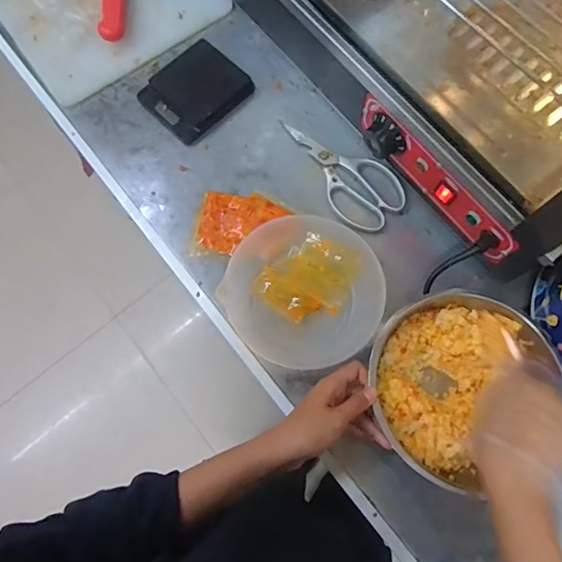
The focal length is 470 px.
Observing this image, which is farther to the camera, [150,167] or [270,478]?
[150,167]

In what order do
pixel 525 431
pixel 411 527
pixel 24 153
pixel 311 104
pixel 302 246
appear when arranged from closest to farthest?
pixel 525 431 < pixel 411 527 < pixel 302 246 < pixel 311 104 < pixel 24 153

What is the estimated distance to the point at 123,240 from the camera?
2.38 metres

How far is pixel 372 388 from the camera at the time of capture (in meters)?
0.47

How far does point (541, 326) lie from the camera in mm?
515

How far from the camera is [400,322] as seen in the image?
511mm

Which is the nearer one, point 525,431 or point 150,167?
point 525,431

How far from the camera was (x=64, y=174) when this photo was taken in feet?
6.49

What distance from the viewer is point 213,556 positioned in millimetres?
485

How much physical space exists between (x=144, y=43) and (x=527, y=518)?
0.71 meters

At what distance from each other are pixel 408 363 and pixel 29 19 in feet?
2.27

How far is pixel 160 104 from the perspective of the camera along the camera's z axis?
2.072 ft

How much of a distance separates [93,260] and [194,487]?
2.16m

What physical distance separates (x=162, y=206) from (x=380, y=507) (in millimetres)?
434

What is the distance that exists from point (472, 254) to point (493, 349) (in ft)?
0.41

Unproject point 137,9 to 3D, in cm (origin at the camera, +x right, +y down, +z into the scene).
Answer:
(-20.7, -39.1, 67.6)

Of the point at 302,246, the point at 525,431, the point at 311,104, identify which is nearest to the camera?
the point at 525,431

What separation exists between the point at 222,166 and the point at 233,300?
186 mm

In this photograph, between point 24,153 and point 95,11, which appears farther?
point 24,153

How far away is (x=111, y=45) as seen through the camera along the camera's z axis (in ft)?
2.14

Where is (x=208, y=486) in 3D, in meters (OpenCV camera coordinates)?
(-0.062, 0.177, 0.403)

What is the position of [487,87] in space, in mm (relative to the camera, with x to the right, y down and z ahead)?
(222, -208, 505)

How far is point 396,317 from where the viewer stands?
50.1 centimetres
